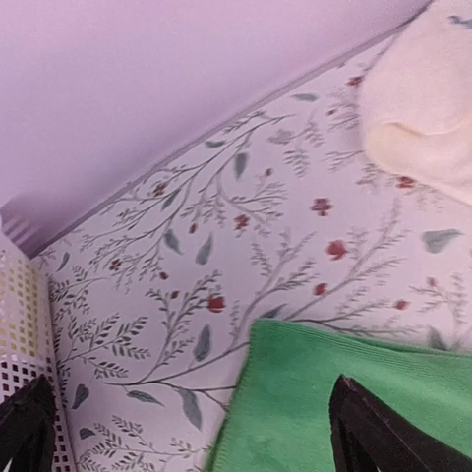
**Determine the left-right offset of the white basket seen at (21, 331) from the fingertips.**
About 167 mm left.

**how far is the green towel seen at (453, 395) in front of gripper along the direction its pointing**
25 mm in the pointing direction.

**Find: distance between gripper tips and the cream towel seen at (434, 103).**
approx 298 mm

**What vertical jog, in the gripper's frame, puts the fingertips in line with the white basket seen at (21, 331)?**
Move 125 mm down.

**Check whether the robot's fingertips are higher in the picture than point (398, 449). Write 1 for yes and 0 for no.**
1.

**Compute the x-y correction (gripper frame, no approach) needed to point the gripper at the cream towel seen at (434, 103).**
The gripper should go 210 mm right and 91 mm up.

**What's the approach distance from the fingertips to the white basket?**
Estimated 155 mm.

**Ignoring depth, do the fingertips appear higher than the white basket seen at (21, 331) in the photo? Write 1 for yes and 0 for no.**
0.

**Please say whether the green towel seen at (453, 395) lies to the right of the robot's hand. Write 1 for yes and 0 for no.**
1

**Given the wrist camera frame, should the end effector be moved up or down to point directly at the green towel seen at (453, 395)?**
Should be down.

